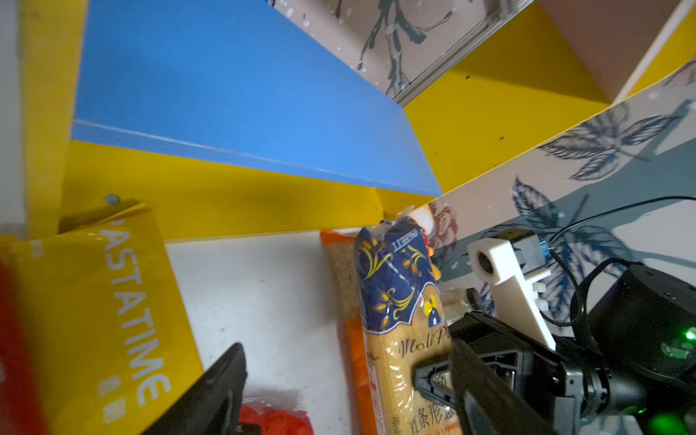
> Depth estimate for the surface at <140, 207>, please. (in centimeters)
21 centimeters.
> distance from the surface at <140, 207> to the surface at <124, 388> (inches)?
5 inches.
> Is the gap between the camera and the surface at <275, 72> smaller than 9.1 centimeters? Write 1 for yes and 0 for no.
0
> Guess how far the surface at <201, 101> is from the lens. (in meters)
0.15 meters.
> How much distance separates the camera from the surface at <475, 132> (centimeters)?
45 centimeters.
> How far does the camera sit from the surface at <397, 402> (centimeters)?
18 centimeters.
